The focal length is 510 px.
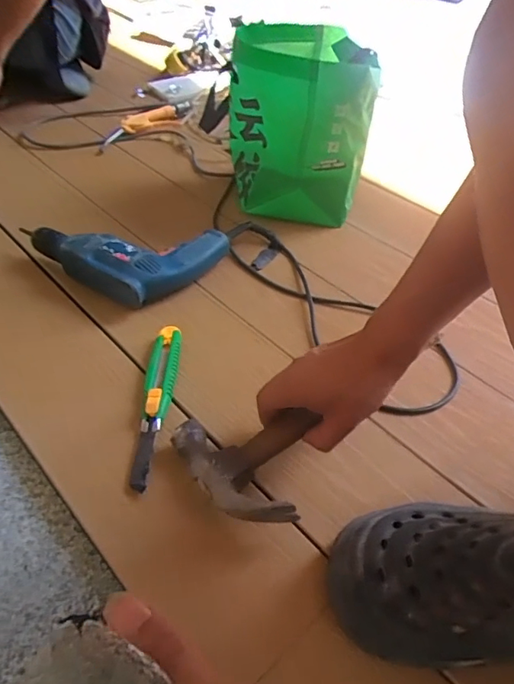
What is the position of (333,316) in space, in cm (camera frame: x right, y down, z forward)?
(10.4, -3.5, 69.1)

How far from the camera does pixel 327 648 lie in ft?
1.347

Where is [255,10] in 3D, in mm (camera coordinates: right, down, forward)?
(-5, -1314, 2023)

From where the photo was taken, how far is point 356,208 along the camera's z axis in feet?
2.883

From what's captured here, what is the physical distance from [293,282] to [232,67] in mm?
345

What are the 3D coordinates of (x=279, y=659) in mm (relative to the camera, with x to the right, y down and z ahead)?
(18, 249, 400)

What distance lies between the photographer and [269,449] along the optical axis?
0.484 meters

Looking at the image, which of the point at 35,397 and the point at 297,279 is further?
the point at 297,279

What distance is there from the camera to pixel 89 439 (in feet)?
1.720

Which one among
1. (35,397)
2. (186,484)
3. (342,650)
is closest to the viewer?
(342,650)

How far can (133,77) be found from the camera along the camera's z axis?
49.46 inches

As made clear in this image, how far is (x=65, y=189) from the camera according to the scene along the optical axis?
881mm

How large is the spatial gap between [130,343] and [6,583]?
0.954ft

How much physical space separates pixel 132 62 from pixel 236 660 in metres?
1.387

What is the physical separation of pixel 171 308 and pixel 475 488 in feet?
1.382

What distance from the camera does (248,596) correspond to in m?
0.429

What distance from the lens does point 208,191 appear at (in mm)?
932

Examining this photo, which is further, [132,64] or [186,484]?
[132,64]

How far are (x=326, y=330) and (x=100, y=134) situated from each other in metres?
0.685

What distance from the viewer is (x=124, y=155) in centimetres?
99.8

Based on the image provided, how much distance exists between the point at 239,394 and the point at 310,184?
374mm

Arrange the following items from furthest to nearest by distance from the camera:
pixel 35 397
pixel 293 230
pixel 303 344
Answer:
pixel 293 230 → pixel 303 344 → pixel 35 397

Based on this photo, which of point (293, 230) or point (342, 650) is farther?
point (293, 230)
